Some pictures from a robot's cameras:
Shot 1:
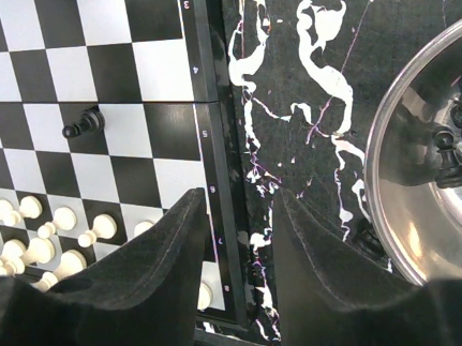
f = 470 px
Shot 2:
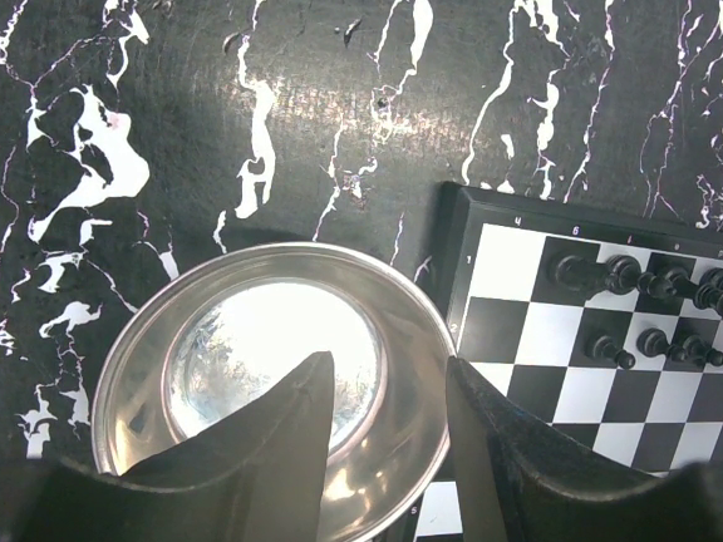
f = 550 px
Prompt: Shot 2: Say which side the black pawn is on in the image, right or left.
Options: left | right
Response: right

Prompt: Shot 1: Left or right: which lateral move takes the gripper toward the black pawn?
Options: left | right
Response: right

